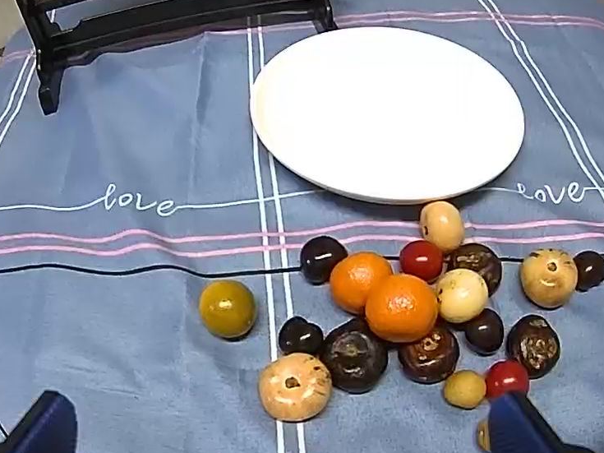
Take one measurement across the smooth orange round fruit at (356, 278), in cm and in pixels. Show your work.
Actual size ~ 4.4 cm
Endpoints: (337, 304), (376, 254)
Size in the image = sqrt((376 - 337)**2 + (304 - 254)**2) = 63 px
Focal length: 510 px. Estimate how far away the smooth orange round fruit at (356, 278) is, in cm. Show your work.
Depth = focal length * actual size / size in the image = 510 * 4.4 / 63 = 35.6 cm
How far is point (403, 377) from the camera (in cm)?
32.9
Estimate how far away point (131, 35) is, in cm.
56.4
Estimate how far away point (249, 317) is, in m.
0.345
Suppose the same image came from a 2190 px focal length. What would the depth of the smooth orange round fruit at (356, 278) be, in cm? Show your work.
Depth = focal length * actual size / size in the image = 2190 * 4.4 / 63 = 153.0 cm
